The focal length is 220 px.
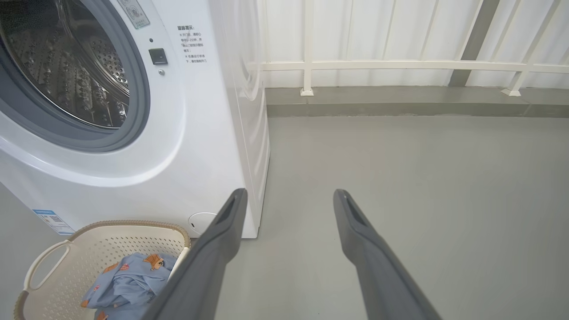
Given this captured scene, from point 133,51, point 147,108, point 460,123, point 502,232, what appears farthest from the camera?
point 460,123

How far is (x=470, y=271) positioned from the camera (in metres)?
0.47

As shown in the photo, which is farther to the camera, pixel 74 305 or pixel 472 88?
pixel 472 88

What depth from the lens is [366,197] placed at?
64.8 cm

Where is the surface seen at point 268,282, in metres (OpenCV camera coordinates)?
(-0.031, 0.263, 0.475)

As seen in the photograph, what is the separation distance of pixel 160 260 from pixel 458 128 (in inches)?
44.88

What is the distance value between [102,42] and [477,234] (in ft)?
3.48

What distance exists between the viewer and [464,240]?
524 millimetres

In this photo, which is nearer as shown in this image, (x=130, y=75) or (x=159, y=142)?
(x=130, y=75)

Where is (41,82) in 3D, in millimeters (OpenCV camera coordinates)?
(-479, -155, 414)

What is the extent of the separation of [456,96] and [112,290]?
55.23 inches

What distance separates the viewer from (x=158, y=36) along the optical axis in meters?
0.28

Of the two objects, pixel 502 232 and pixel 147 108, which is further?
pixel 502 232

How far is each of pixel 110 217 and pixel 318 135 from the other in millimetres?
725

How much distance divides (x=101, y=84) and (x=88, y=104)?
0.09 m

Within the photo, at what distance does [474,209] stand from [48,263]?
1.12 m

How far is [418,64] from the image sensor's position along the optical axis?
0.99 metres

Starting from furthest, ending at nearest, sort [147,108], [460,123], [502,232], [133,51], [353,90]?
[353,90], [460,123], [502,232], [147,108], [133,51]

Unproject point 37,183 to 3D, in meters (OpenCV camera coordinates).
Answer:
(-0.521, 0.050, 0.447)

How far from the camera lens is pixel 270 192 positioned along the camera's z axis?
2.237 ft

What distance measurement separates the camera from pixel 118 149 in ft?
1.33

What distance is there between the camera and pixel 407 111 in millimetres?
1028

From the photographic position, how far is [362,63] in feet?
3.30
